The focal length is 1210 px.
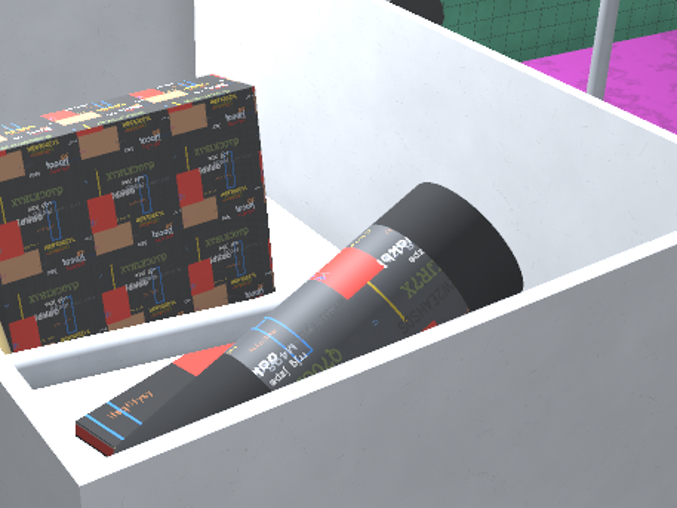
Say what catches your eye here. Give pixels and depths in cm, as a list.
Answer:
- box (111, 212): 80.2 cm

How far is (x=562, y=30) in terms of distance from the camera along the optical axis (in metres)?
1.352

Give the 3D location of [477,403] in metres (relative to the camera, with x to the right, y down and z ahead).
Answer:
(0.061, 0.066, 0.537)

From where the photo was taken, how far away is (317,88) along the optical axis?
3.079 ft

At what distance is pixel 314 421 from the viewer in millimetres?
476

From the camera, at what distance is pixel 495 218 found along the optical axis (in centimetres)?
81.0

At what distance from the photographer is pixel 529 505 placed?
603 millimetres

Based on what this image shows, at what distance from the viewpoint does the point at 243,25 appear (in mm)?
1002

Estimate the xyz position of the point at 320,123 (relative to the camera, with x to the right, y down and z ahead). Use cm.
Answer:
(-1.4, -10.3, 94.9)

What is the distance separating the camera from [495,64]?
0.767 m

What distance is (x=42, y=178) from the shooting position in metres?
0.765
